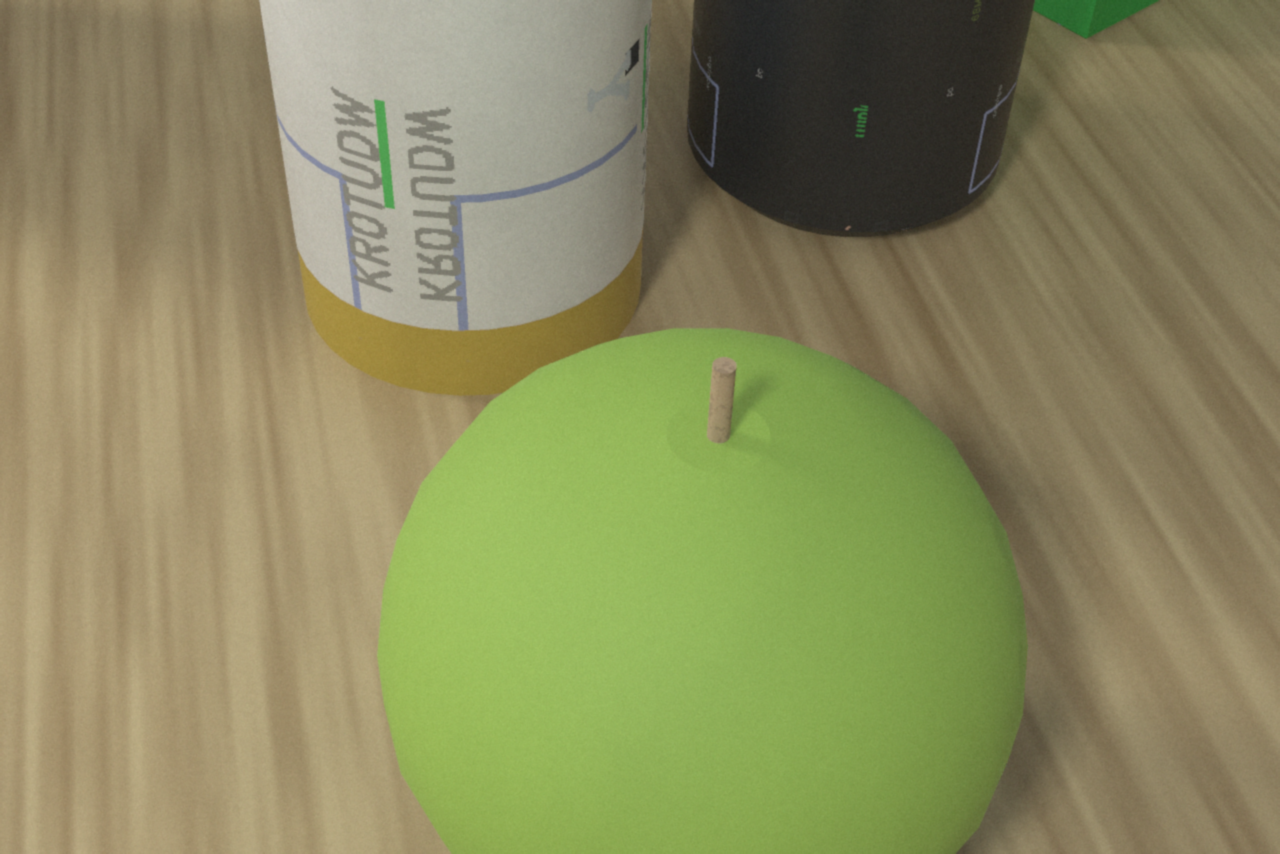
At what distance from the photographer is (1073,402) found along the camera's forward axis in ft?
0.942

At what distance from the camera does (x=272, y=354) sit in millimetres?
290

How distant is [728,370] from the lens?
17.0cm

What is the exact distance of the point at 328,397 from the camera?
0.283 meters

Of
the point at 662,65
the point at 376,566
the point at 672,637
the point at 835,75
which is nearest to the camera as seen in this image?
the point at 672,637

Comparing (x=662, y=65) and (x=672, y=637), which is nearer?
(x=672, y=637)

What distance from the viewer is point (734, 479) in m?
0.173

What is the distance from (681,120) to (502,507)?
183 mm

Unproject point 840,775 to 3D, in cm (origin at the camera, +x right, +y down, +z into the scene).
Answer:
(2.0, 3.5, 16.8)

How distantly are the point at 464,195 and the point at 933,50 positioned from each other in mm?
87

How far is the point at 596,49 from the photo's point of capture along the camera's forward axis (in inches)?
9.72

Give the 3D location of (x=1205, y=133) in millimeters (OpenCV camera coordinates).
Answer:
(118, -61, 346)

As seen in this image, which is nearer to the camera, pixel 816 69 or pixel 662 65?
pixel 816 69

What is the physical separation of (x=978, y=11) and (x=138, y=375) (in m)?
0.156

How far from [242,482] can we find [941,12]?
139mm

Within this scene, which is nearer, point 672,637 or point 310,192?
point 672,637

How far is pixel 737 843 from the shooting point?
0.168 meters

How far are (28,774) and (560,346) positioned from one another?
10.8cm

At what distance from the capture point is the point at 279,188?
1.062 feet

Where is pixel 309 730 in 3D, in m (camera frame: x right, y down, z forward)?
(-0.047, 0.043, 0.235)

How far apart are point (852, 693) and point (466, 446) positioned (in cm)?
5.4

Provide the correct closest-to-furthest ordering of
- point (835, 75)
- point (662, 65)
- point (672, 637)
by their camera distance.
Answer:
point (672, 637), point (835, 75), point (662, 65)

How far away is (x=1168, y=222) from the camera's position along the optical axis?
324 mm
